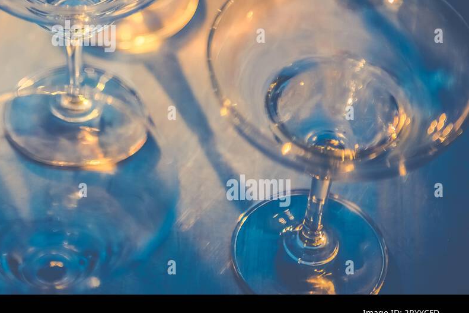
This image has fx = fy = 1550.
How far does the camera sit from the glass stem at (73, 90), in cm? That's 64.8 cm.
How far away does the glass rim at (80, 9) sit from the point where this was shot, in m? Looks like 0.568 m.
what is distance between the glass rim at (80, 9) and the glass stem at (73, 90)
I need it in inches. It comes to 3.4 in.
